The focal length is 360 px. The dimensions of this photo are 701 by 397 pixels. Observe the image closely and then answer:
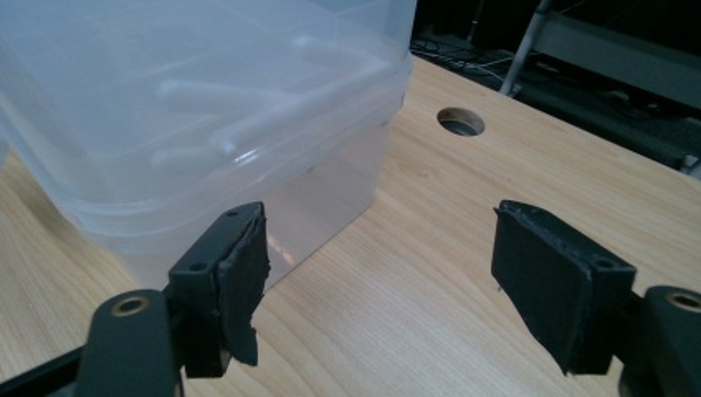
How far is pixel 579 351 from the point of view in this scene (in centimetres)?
6.9

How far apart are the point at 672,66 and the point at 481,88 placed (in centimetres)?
128.1

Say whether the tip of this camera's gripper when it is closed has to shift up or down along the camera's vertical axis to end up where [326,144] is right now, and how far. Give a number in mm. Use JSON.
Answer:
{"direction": "up", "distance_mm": 34}

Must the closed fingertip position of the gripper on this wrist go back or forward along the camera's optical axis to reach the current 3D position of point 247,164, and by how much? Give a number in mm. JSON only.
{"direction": "forward", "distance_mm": 39}

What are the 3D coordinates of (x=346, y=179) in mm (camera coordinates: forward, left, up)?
(230, 2, 12)

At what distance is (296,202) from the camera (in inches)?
7.95

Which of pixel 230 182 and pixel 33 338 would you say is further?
pixel 33 338

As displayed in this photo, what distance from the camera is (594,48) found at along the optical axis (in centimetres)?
132.7

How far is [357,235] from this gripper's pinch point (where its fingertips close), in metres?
0.148

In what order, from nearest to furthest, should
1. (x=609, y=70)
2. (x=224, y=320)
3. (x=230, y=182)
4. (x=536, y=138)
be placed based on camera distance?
(x=224, y=320)
(x=230, y=182)
(x=536, y=138)
(x=609, y=70)

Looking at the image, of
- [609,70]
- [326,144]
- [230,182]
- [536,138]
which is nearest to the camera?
[230,182]

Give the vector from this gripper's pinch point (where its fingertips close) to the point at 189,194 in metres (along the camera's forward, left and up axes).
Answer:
(0.025, 0.070, 0.008)

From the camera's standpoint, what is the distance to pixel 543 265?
0.256 ft

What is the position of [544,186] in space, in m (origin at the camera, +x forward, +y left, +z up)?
(0.312, -0.170, 0.011)

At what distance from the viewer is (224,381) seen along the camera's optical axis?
7.42 inches

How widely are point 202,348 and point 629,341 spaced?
0.078m

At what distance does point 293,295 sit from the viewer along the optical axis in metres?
0.224

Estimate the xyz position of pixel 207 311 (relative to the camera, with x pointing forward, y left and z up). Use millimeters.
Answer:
(67, 27, -21)

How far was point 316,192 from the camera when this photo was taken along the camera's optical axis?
21.1 centimetres

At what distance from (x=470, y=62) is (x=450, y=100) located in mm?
1645

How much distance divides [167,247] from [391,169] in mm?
205

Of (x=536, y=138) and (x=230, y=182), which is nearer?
(x=230, y=182)

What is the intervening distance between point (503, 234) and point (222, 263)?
2.71 inches

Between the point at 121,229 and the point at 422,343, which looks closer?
the point at 121,229

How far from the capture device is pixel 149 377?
0.048m

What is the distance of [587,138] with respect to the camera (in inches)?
14.41

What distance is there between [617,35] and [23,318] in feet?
5.588
